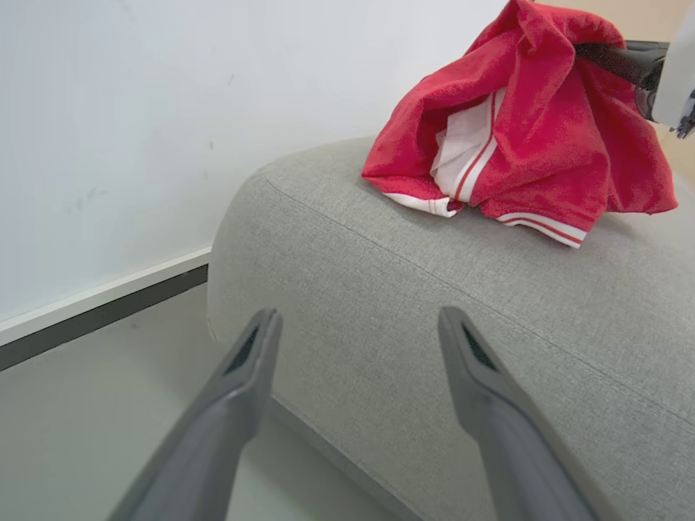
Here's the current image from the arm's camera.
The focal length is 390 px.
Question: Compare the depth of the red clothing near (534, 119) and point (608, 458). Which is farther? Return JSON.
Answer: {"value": "red clothing near (534, 119)"}

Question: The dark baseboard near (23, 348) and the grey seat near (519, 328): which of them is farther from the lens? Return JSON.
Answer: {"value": "dark baseboard"}

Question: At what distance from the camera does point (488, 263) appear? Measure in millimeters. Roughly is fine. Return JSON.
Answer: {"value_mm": 317}

